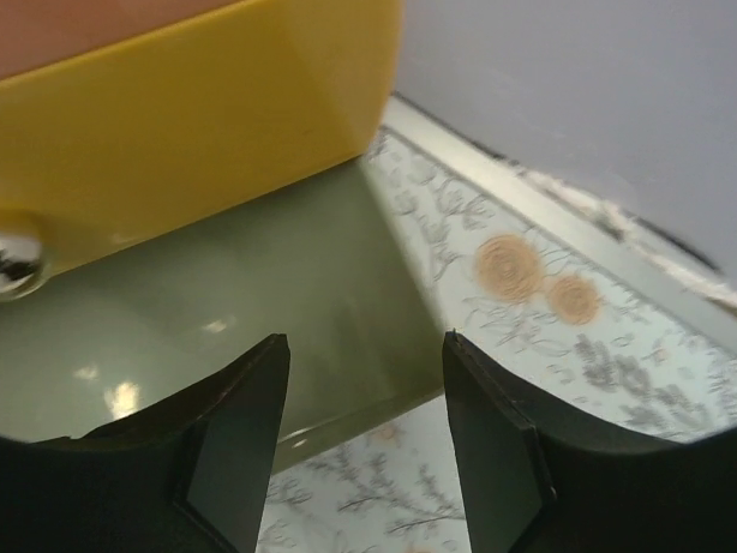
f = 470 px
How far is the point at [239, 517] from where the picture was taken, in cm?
9.4
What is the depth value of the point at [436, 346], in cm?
24.9
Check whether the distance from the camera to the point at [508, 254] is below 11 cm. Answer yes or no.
No.
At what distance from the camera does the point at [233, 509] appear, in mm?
90
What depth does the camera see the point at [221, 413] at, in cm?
8.4
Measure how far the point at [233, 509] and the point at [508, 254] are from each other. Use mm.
214
